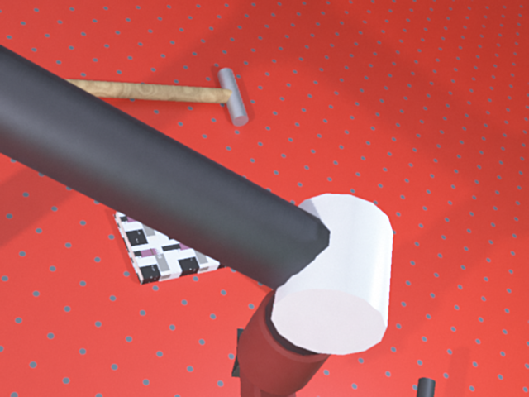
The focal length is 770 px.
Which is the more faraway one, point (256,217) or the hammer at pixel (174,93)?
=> hammer at pixel (174,93)
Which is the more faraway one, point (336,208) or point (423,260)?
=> point (423,260)
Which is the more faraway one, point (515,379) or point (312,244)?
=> point (515,379)
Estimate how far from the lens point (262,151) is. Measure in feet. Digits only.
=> 4.2
